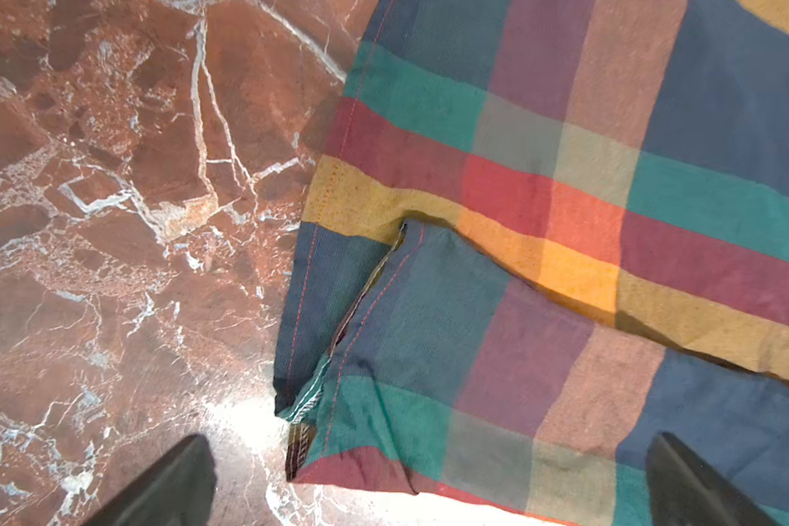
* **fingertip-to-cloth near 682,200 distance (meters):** 0.236
